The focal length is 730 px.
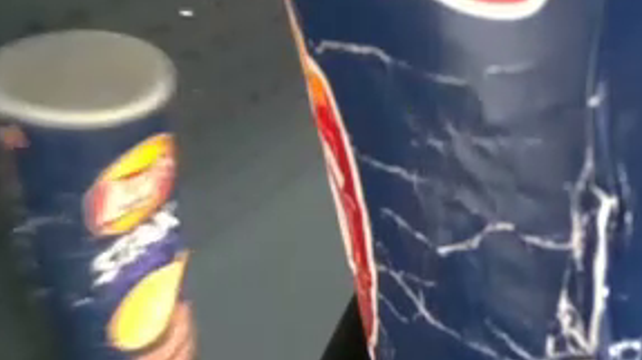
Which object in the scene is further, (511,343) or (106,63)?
(106,63)

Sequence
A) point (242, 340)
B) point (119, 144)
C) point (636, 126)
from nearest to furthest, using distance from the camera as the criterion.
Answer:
1. point (636, 126)
2. point (119, 144)
3. point (242, 340)

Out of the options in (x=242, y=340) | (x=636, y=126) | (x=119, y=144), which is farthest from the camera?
(x=242, y=340)

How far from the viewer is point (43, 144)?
31.9cm

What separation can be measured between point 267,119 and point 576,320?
559mm

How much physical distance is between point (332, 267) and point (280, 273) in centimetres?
3.8

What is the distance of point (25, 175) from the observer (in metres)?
0.331

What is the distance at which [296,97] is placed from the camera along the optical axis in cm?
62.3

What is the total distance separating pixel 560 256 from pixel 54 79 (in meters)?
0.305

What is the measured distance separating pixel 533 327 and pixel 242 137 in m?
0.533

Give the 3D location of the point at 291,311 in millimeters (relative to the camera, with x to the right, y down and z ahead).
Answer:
(-18, 89, 508)

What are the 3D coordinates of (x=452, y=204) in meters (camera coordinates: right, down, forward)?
(0.009, 0.002, 0.049)

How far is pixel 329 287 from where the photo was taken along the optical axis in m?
0.535

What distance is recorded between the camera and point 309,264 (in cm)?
55.6

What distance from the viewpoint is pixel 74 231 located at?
0.339m

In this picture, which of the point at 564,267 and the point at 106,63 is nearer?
the point at 564,267

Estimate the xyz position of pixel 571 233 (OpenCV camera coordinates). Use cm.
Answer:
(1.6, 0.3, 4.6)

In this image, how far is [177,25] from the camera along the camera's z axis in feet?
1.582

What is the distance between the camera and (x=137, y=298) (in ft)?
1.208

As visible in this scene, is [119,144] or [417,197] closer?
[417,197]

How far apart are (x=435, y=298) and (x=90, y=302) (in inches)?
12.99

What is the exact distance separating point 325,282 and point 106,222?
0.745 feet

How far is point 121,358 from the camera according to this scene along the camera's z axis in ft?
1.254
